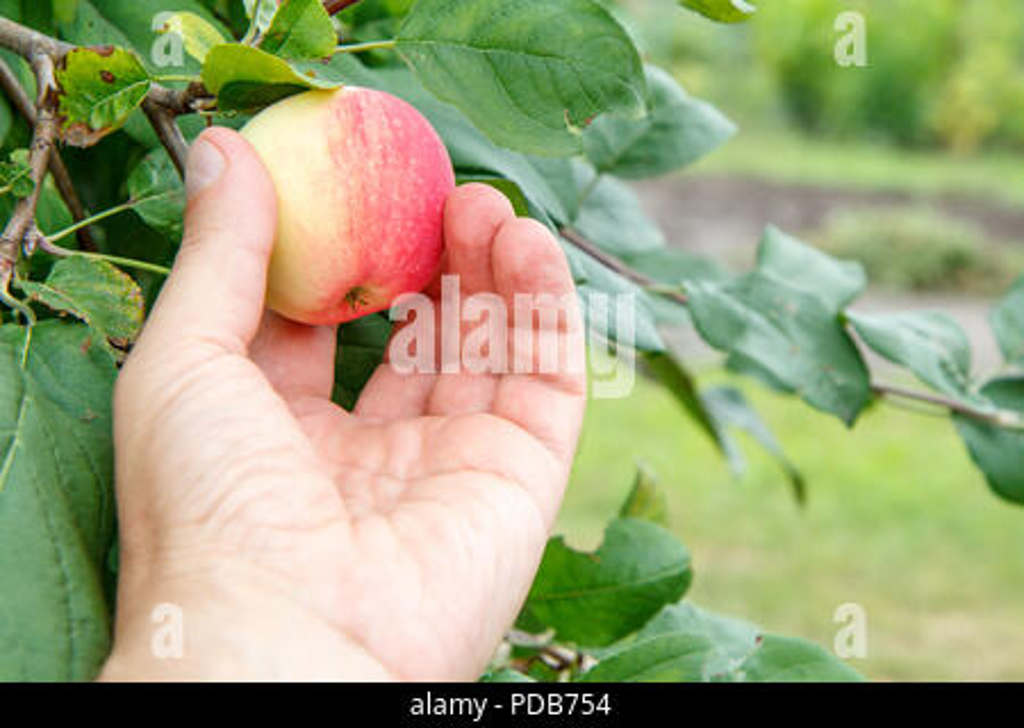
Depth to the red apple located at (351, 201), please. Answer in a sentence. The red apple located at (351, 201) lies at roughly 408 millimeters from the camera.
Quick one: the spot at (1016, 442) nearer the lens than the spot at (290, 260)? nope
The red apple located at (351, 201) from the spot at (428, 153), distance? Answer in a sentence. The straight-line distance between the red apple located at (351, 201) and the spot at (428, 153) is 26 millimeters.
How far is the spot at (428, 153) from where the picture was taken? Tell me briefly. The spot at (428, 153) is at a depth of 423 millimeters.
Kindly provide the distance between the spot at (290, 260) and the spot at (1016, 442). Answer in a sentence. The estimated distance from the spot at (1016, 442) to the spot at (290, 260) is 282 millimeters.
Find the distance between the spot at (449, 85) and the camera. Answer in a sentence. The z-distance from the camera to the spot at (449, 85) is 420 millimeters.
